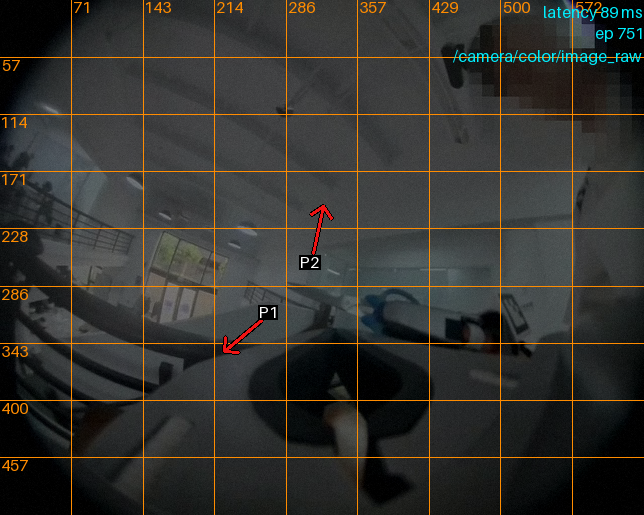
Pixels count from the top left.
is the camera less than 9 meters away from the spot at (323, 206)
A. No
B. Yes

B. Yes

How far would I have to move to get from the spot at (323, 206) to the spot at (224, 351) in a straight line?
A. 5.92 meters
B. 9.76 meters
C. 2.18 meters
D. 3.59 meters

D. 3.59 meters

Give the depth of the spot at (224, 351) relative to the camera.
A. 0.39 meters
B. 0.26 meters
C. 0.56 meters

A. 0.39 meters

